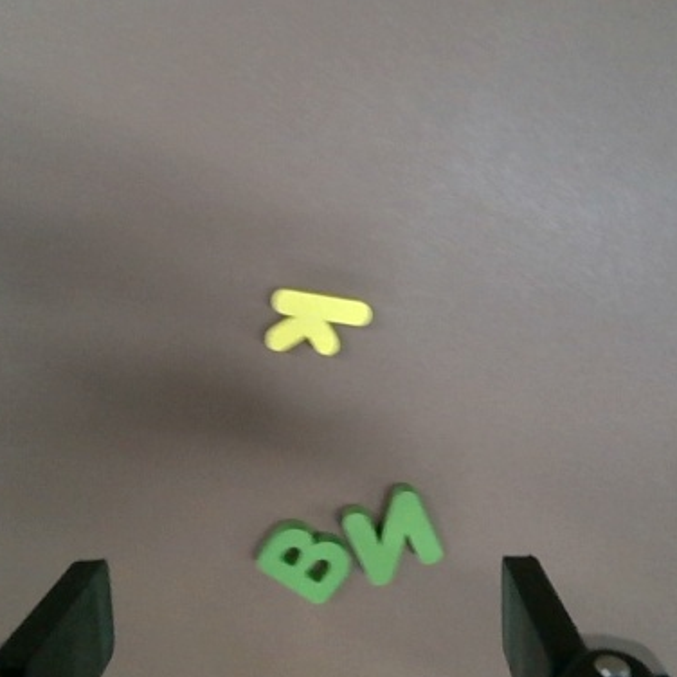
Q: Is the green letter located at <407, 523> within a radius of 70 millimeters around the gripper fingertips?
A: Nope
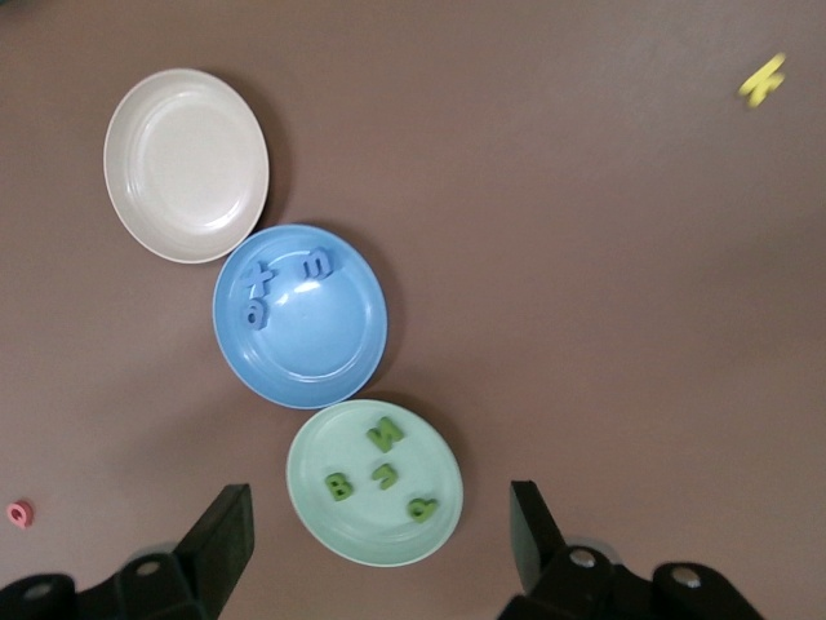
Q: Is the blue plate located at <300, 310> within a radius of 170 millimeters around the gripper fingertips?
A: Nope
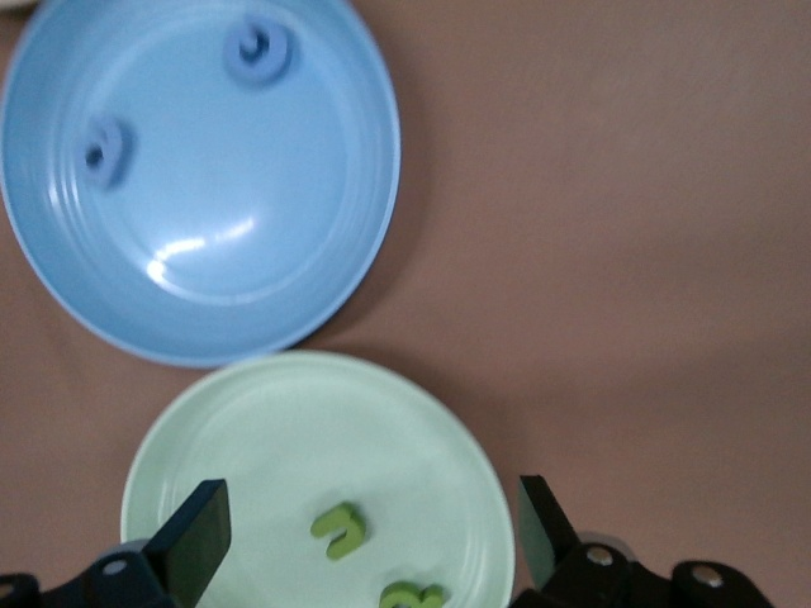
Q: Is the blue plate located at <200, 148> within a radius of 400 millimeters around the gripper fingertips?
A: Yep
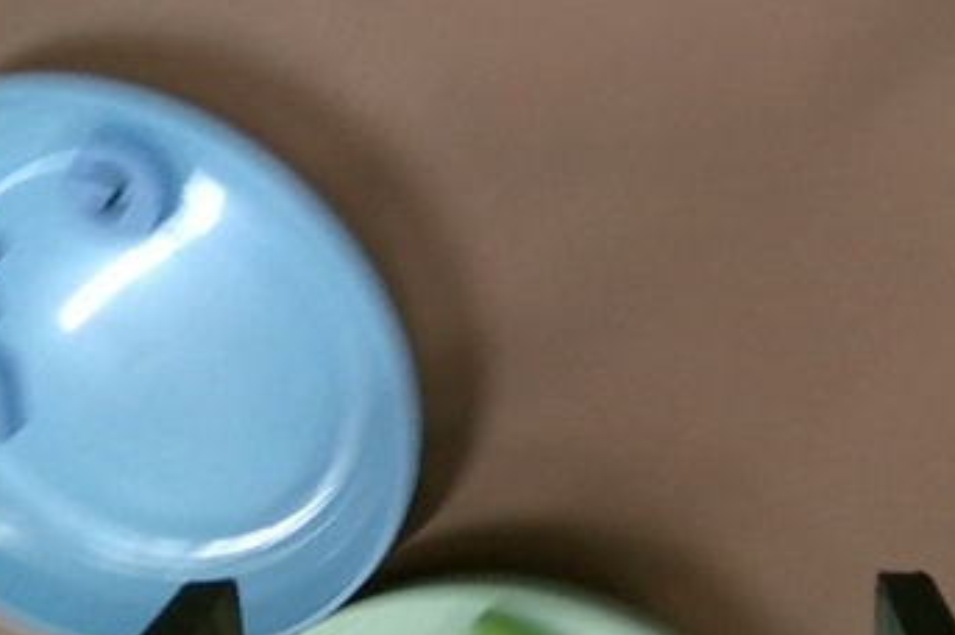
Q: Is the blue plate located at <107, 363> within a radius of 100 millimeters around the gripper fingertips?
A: Nope
